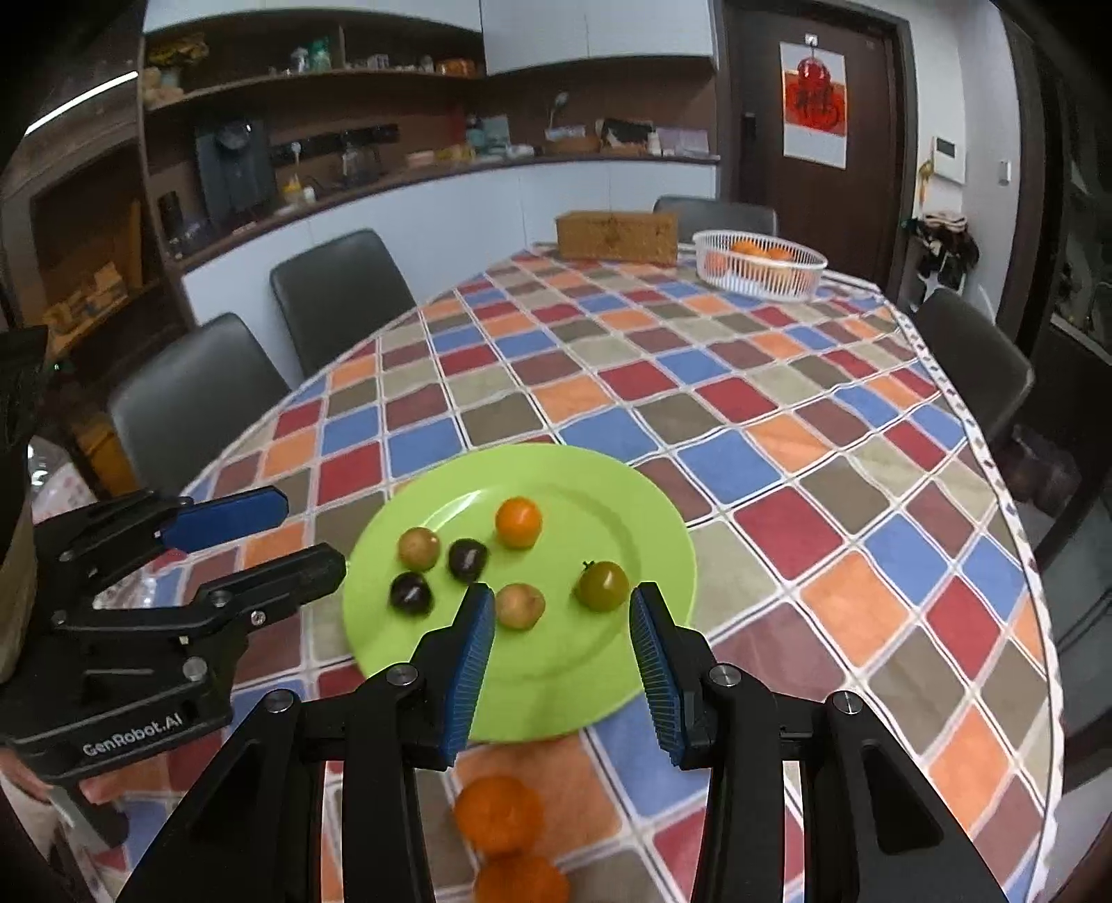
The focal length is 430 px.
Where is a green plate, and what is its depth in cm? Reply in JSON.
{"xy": [561, 675], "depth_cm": 20.7}
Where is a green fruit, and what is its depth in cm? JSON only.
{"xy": [604, 584], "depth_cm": 23.1}
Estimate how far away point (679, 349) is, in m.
0.49
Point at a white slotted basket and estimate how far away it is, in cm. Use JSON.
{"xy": [747, 274], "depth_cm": 63.9}
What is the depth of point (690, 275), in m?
0.73
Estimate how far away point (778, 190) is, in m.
1.59
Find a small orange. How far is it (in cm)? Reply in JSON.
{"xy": [519, 519], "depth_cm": 26.6}
